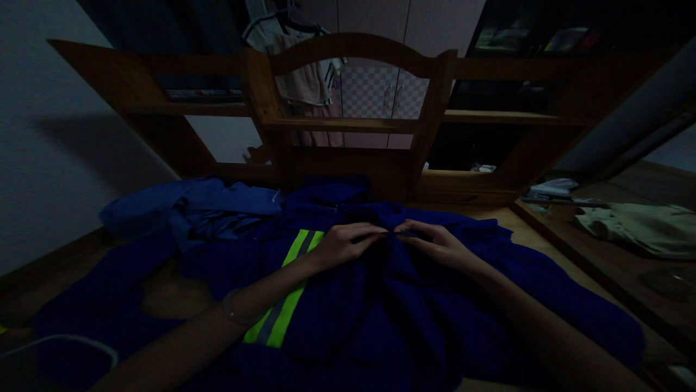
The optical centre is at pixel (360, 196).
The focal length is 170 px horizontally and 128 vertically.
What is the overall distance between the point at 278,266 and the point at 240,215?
0.175m

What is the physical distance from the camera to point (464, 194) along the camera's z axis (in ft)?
1.607

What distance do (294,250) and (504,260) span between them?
0.389m

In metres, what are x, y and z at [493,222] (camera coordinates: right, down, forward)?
(0.269, 0.070, 0.343)

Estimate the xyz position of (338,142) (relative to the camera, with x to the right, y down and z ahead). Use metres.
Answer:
(-0.200, -0.620, 1.467)

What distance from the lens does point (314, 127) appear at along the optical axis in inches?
15.59

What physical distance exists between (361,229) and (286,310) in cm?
18.8

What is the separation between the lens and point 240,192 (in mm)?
395

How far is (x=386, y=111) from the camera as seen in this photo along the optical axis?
135.6 cm

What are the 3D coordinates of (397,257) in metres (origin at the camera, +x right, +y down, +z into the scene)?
(0.052, 0.115, 0.242)

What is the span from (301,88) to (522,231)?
52.95 inches

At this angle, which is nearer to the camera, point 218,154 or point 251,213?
point 251,213

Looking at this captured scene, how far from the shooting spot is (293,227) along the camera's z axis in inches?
13.72

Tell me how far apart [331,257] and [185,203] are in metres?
0.344

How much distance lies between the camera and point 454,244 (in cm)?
24.0

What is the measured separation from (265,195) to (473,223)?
0.468 m

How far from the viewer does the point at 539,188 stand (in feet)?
4.451

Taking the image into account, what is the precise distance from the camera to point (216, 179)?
40.7cm

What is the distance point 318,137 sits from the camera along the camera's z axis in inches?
50.11
